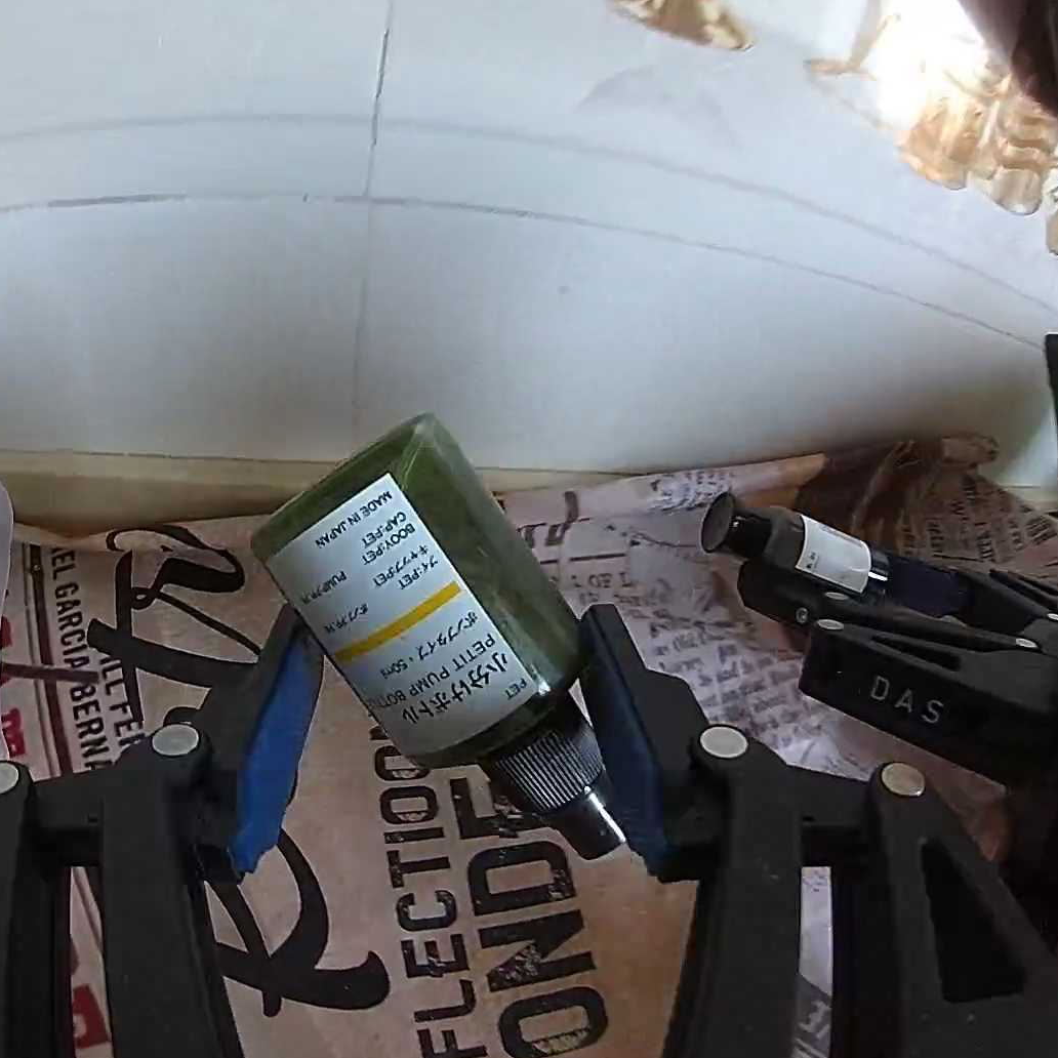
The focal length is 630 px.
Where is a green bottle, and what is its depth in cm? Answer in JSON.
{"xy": [420, 582], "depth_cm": 8.6}
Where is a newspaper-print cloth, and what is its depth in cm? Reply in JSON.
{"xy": [502, 982], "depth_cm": 16.1}
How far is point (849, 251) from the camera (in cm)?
21.4
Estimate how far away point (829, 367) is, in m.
0.256
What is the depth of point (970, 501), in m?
0.301
